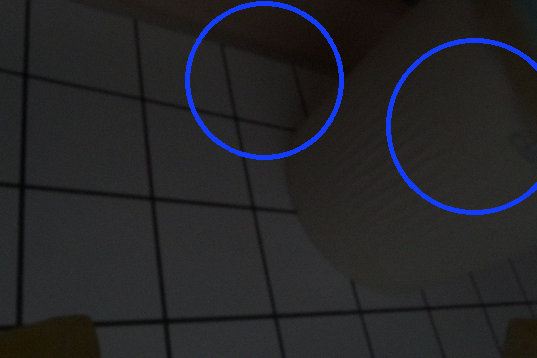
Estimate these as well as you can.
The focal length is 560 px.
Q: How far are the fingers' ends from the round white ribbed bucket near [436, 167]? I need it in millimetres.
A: 352
